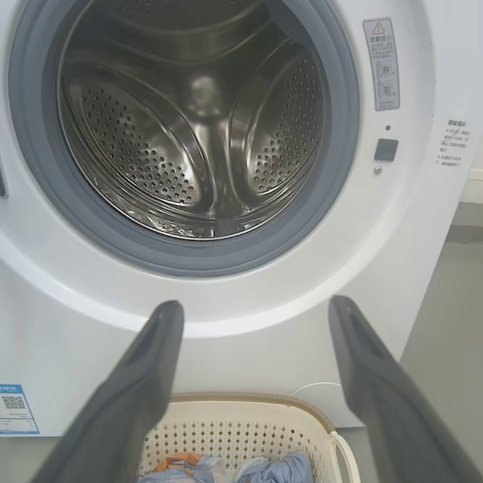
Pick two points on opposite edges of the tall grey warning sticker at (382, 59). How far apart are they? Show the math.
Physical span: about 8.1 cm
Opposite edges: (377, 19), (390, 109)
Span in the image = sqrt((390 - 377)^2 + (109 - 19)^2) = 91 px
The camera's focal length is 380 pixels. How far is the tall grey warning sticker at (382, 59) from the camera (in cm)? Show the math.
Distance = focal length * physical span / span in the image = 380 * 8.1 / 91 = 33.8 cm
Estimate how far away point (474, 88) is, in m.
0.363
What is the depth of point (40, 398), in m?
0.503
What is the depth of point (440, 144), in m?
0.386
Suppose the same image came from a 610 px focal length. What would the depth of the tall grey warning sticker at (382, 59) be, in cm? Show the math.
Distance = focal length * physical span / span in the image = 610 * 8.1 / 91 = 54.3 cm
